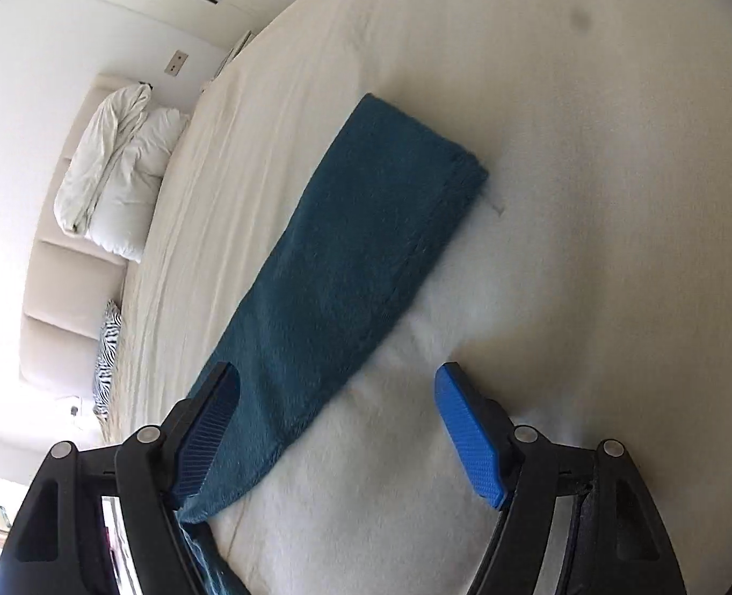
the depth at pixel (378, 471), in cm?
12.7
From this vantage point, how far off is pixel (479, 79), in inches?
4.7
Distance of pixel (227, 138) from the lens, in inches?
16.4
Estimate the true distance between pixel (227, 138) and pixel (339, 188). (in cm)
35.3
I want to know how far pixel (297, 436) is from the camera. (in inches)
6.4
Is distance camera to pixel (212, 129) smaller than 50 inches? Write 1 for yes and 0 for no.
1
